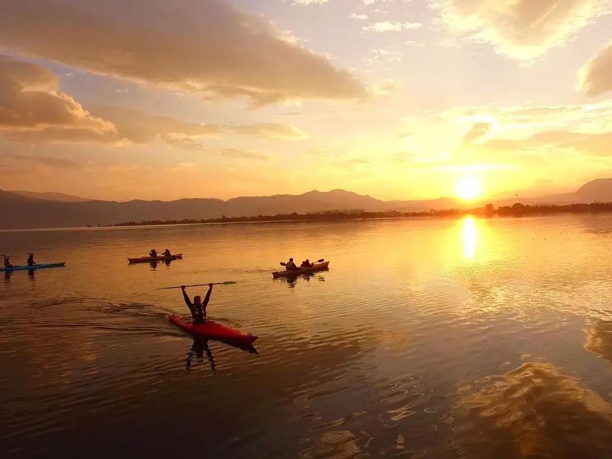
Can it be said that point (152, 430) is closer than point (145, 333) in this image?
Yes

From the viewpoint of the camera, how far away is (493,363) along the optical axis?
19664mm

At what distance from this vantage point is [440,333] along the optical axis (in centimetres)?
2476

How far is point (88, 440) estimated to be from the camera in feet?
47.3

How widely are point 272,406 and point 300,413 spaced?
1290 millimetres

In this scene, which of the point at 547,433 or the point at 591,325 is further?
the point at 591,325

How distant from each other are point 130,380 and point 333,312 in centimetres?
1582

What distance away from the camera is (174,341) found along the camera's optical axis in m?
25.9

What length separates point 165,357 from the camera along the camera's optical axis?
899 inches

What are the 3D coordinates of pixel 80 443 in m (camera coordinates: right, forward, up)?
(-7.65, 14.18, -7.27)

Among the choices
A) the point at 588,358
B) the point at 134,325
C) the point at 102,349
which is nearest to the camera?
the point at 588,358

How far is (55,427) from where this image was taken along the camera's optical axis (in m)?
15.4

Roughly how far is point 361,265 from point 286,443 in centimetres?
4455

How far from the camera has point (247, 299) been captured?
37.9 m

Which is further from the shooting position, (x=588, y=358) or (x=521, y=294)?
(x=521, y=294)

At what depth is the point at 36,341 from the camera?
26.7m

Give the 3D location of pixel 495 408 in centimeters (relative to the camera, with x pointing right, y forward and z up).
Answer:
(691, 1530, -655)

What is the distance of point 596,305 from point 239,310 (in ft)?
86.6

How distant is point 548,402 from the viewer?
51.1ft

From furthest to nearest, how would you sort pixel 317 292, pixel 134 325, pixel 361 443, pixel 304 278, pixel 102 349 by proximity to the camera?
pixel 304 278, pixel 317 292, pixel 134 325, pixel 102 349, pixel 361 443

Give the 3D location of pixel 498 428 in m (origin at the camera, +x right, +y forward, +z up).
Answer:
(6.43, 14.00, -6.65)

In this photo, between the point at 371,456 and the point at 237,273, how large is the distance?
42.7m

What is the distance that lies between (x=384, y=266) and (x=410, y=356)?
115ft
